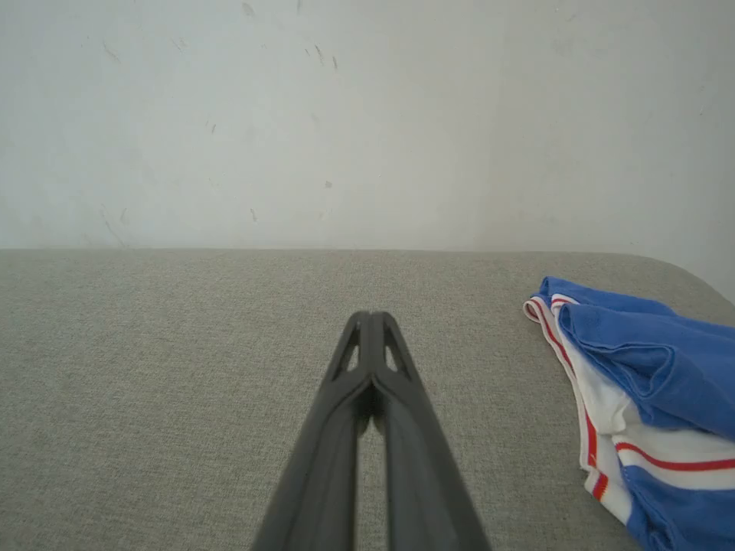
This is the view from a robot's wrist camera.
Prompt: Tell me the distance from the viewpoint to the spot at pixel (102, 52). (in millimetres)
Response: Around 488 millimetres

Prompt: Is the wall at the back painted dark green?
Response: No, it's whitish, with scuff marks

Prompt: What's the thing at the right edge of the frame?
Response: Crumpled fabric, probably a garment

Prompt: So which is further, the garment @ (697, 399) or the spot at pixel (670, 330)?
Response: The spot at pixel (670, 330)

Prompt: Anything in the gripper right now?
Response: No, nothing

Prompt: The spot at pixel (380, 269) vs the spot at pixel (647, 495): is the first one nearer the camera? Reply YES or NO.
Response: NO

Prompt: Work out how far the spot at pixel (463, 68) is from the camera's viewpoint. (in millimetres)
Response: Around 444 millimetres

